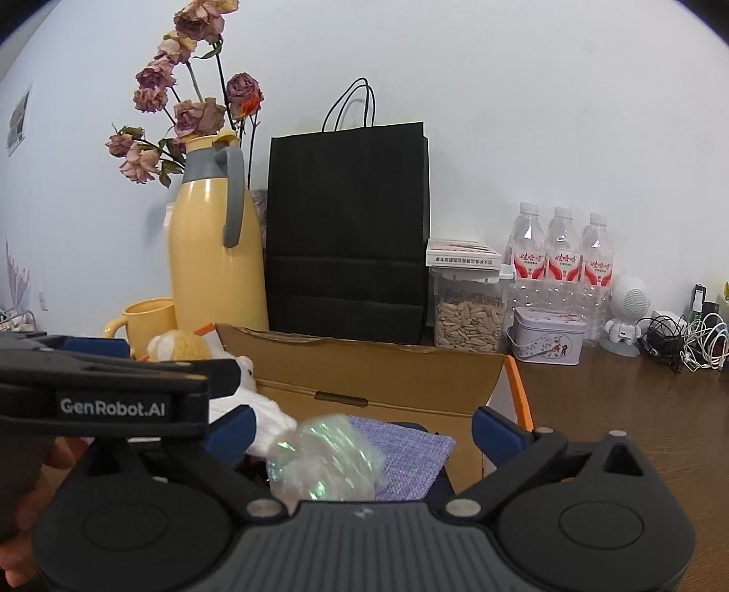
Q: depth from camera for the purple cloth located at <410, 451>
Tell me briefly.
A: Approximately 217 mm.
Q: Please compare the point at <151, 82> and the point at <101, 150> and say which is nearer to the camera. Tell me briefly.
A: Going with the point at <151, 82>.
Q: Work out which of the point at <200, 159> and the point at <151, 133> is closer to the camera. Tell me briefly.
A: The point at <200, 159>, by the look of it.
